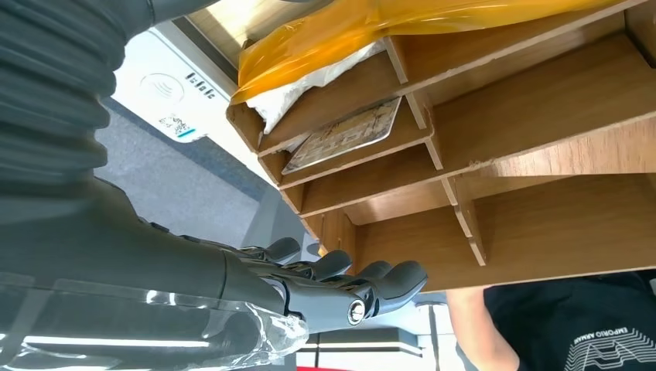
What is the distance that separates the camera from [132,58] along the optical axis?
0.863ft

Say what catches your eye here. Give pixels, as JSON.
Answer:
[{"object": "box", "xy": [541, 224]}, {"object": "white card reader", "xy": [167, 89]}, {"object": "patterned card", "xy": [344, 135]}]
